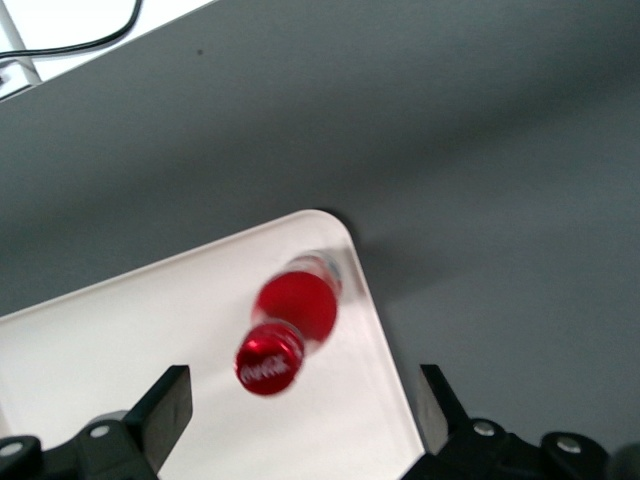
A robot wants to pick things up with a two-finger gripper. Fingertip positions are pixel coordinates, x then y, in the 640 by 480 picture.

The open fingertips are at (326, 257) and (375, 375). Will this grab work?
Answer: No

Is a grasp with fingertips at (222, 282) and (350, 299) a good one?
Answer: No

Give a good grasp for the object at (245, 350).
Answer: [[232, 320], [324, 361]]

